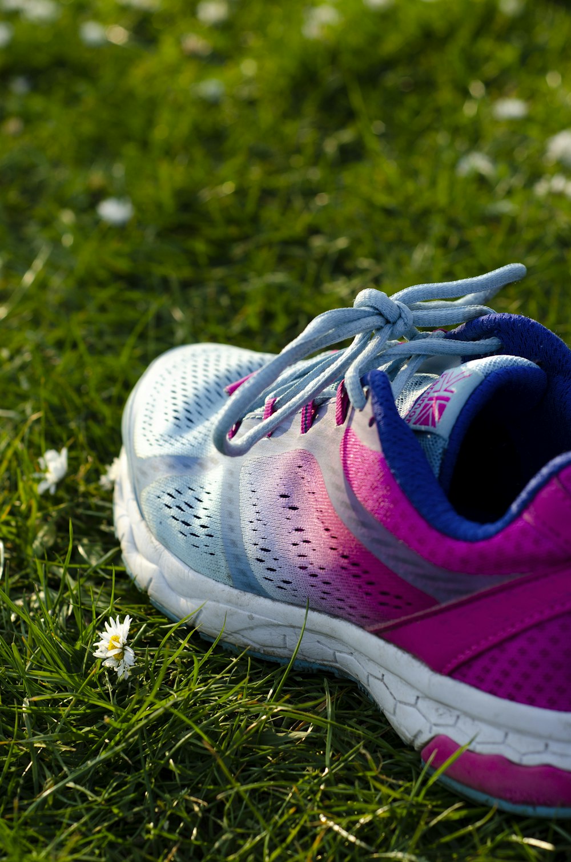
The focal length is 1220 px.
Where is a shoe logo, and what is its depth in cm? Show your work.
Position in the image: (435, 399)
Endpoints: (413, 424), (461, 371)
Apparent size = √((461 − 413)² + (424 − 371)²) = 72 px
Physical size ≈ 2.6 cm
Distance = focal length × physical size ÷ apparent size = 1220 × 2.6 ÷ 72 = 44.1 cm
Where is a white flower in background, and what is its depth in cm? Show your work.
Position in the image: (116, 647)
Endpoints: (112, 617), (119, 679)
Apparent size = √((119 − 112)² + (679 − 617)²) = 62 px
Physical size ≈ 2.4 cm
Distance = focal length × physical size ÷ apparent size = 1220 × 2.4 ÷ 62 = 47.2 cm
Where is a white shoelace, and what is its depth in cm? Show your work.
Position in the image: (363, 351)
Endpoints: (216, 424), (523, 272)
Apparent size = √((523 − 216)² + (424 − 272)²) = 343 px
Physical size ≈ 13.3 cm
Distance = focal length × physical size ÷ apparent size = 1220 × 13.3 ÷ 343 = 47.3 cm
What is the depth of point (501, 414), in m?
0.458
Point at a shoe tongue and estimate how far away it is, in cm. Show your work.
Position in the image: (464, 401)
Endpoints: (412, 430), (538, 366)
Apparent size = √((538 − 412)² + (430 − 366)²) = 141 px
Physical size ≈ 5.1 cm
Distance = focal length × physical size ÷ apparent size = 1220 × 5.1 ÷ 141 = 44.1 cm
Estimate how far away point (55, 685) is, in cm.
48.2
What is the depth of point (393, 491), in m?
0.427
